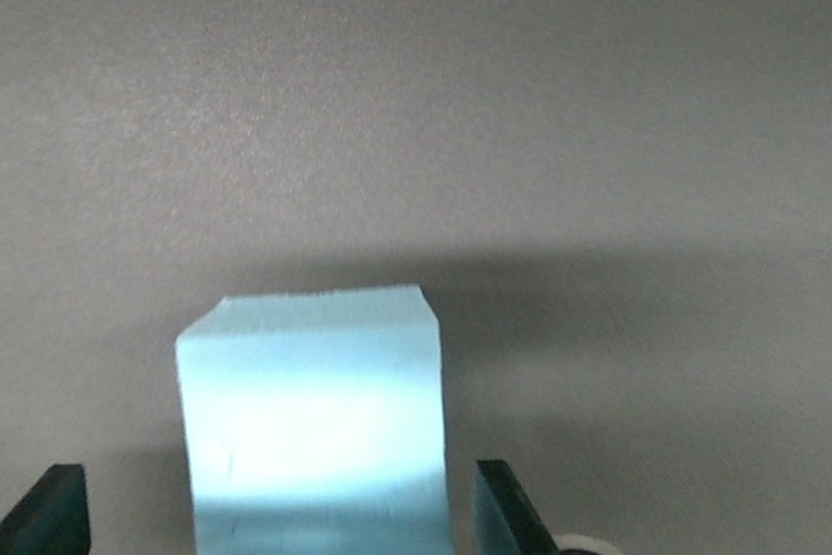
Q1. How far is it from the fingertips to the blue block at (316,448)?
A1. 38 mm

